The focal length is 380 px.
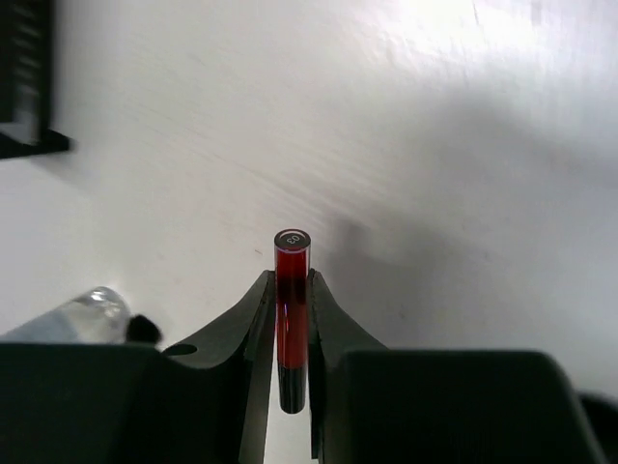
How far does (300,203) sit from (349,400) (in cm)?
15.9

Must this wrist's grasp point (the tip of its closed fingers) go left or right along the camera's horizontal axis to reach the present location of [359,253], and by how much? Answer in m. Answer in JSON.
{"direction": "right", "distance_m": 0.031}

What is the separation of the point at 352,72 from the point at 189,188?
0.109 metres

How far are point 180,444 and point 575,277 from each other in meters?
0.164

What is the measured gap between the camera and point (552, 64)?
135 mm

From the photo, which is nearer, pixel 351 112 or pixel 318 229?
pixel 351 112

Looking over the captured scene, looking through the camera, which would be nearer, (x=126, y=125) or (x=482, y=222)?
(x=482, y=222)

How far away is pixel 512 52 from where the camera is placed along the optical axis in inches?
5.44

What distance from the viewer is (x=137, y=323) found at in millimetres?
260

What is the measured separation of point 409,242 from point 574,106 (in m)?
0.080

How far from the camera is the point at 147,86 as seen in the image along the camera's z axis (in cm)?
20.3

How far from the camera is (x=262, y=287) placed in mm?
123

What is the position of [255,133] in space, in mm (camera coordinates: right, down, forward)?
(-27, -51, 187)

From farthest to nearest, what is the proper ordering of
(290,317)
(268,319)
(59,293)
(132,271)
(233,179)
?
(59,293), (132,271), (233,179), (290,317), (268,319)

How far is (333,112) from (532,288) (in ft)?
0.379

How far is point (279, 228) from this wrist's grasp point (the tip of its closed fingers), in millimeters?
55

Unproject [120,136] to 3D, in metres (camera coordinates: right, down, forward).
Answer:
(-0.111, -0.059, 0.220)

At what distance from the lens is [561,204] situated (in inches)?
5.78

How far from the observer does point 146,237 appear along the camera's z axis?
0.780 feet

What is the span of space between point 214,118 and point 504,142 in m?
0.135

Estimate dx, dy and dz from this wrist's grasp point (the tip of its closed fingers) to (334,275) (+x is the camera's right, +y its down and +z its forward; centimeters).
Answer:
(1.9, 0.3, 4.6)

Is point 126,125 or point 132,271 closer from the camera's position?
point 126,125

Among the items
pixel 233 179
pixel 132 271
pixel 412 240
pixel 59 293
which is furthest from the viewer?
pixel 59 293

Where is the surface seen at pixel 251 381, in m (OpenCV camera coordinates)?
(-0.012, 0.030, 0.078)

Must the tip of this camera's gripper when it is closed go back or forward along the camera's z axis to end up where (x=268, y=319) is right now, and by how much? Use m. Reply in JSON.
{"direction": "back", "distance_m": 0.043}

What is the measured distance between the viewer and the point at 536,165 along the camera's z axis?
0.146 m

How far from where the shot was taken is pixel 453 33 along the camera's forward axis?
0.143 metres
